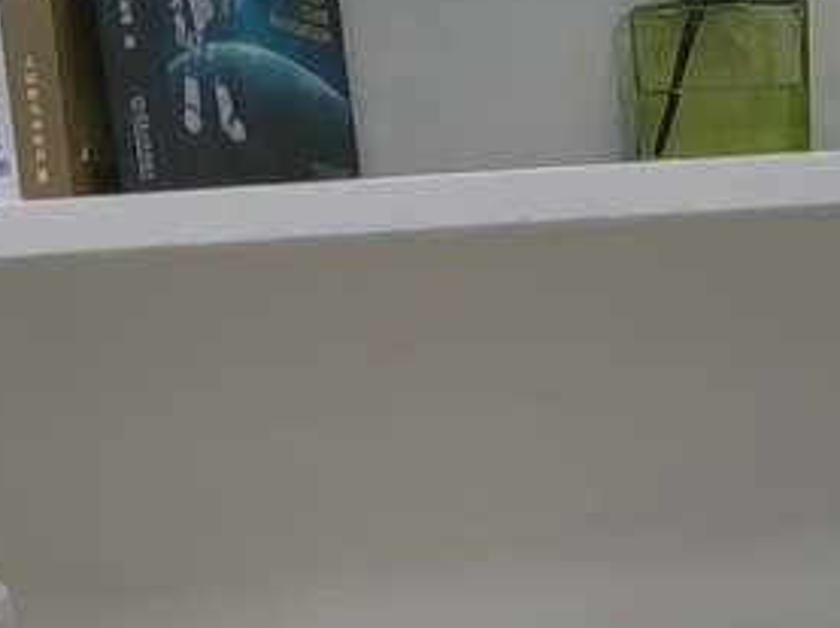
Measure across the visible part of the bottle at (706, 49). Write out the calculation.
Actual size ≈ 9.3 cm
Edge pixels: (622, 53), (806, 45)
Apparent size = √((806 - 622)² + (53 - 45)²) = 184 px
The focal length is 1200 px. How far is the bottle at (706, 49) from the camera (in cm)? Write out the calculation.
Depth = focal length × actual size / apparent size = 1200 × 9.3 / 184 = 60.7 cm
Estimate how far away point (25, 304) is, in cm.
63.2
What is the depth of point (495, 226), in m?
0.379
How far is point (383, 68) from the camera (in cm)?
62.1
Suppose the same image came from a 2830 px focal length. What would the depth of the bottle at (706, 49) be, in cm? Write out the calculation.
Depth = focal length × actual size / apparent size = 2830 × 9.3 / 184 = 143.0 cm
